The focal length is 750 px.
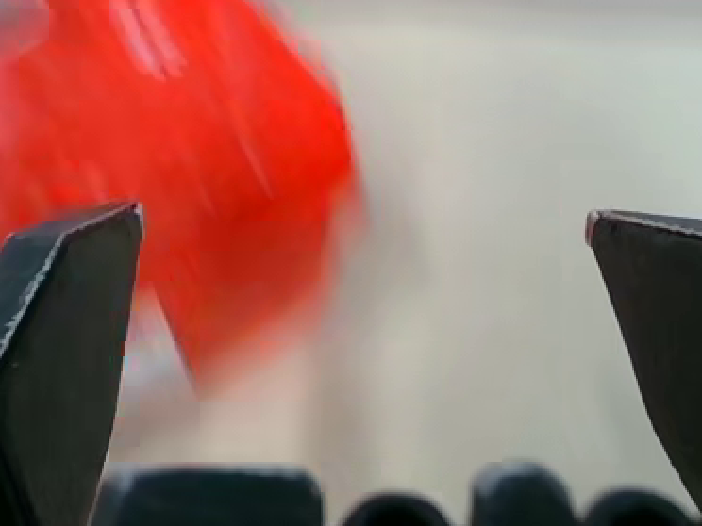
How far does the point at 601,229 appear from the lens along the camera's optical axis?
0.10m

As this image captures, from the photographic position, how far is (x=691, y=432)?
0.08 meters

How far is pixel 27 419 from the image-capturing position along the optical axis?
0.06 meters

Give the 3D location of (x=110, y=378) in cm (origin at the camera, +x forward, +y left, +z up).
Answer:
(8.7, 2.8, -1.3)

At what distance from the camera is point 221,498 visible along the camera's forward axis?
0.182 ft

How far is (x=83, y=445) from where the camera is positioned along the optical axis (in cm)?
7.5

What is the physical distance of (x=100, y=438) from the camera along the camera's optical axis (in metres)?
0.08

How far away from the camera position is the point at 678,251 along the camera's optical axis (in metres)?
0.09

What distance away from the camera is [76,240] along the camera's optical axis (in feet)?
0.26

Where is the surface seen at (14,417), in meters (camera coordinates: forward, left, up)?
(0.061, 0.027, -0.013)

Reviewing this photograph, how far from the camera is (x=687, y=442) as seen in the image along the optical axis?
0.09 metres
